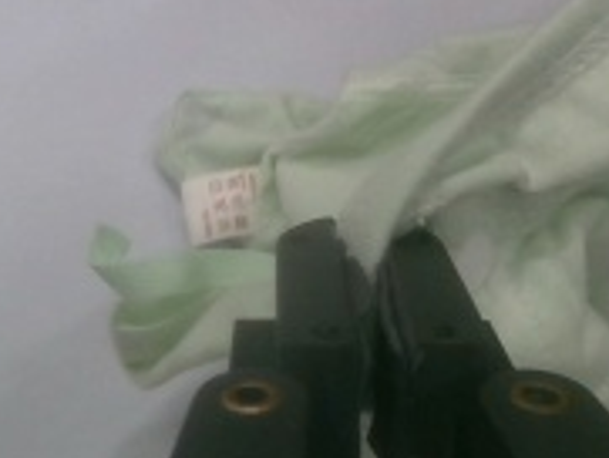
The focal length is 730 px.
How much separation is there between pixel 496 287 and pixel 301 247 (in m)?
0.035

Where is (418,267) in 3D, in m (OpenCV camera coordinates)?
(0.014, 0.005, 0.093)

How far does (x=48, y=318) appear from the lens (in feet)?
0.629

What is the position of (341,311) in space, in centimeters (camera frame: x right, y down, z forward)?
(0.4, 1.0, 8.5)

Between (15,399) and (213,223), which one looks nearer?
(15,399)

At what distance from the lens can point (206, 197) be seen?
0.209 m

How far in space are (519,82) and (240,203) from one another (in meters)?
0.110

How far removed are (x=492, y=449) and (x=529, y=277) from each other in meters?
0.057

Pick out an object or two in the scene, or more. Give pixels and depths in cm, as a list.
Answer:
- small white label (227, 207): 20.7 cm
- fabric (563, 119): 11.2 cm

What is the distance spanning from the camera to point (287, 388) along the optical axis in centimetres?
7.2

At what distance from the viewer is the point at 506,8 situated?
302 mm

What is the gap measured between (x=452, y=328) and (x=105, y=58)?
21.7 centimetres

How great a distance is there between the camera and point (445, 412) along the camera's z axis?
0.076 metres

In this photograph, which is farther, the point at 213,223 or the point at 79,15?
the point at 79,15

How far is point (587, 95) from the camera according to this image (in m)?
0.113

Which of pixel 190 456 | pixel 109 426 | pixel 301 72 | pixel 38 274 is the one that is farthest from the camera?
pixel 301 72

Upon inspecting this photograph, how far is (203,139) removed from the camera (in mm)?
226

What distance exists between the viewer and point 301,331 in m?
0.080
